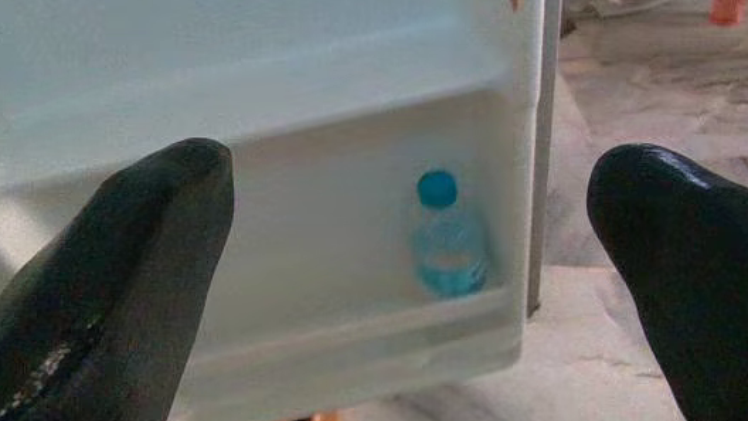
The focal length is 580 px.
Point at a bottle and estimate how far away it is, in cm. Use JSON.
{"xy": [448, 243], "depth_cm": 46.9}
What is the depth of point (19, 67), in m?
0.359
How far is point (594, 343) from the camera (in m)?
0.884
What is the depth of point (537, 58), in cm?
34.8
